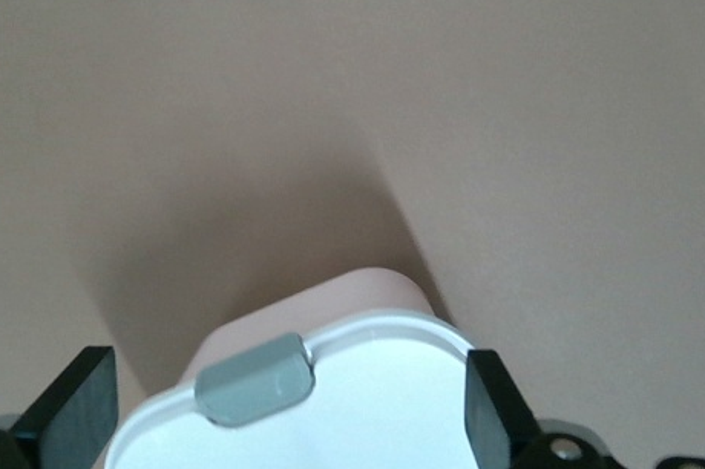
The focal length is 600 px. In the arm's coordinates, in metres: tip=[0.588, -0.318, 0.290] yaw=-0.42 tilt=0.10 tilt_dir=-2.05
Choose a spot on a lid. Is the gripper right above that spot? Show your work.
Lid: pixel (362, 437)
Spot straight below the gripper: (316, 168)
Gap right in the picture ~ 0.027 m
Gap up in the picture ~ -0.122 m
Picture right, in the arm's axes = (cos(yaw), sin(yaw)) = (cos(-0.42), sin(-0.42)) = (0.913, -0.408)
Picture up, in the arm's axes = (-sin(yaw), cos(yaw)) = (0.408, 0.913)
Move = gap right * picture right + gap up * picture up = 0.027 * (0.913, -0.408) + (-0.122) * (0.408, 0.913) = (-0.025, -0.122) m
Target = tip + move = (0.588, -0.318) + (-0.025, -0.122) = (0.563, -0.440) m
Length of the move = sqrt((-0.025)**2 + (-0.122)**2) = 0.125 m
Lined up (within 0.02 m)? 0.125 >= 0.02, so no
